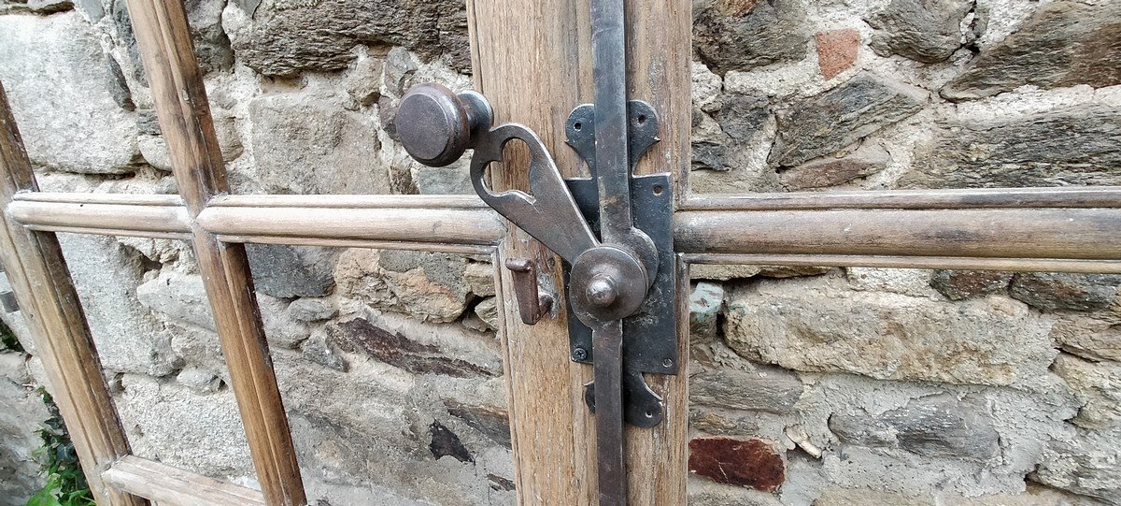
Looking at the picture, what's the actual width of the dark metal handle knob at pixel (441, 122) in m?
0.042 m

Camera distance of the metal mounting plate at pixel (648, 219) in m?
0.347 m

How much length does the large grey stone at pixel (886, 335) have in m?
0.281 m

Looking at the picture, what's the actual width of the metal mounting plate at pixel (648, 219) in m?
0.059 m

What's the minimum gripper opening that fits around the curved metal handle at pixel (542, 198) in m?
0.038 m

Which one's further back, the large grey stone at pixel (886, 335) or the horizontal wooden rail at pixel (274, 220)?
the large grey stone

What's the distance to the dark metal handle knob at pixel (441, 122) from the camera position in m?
0.336 m

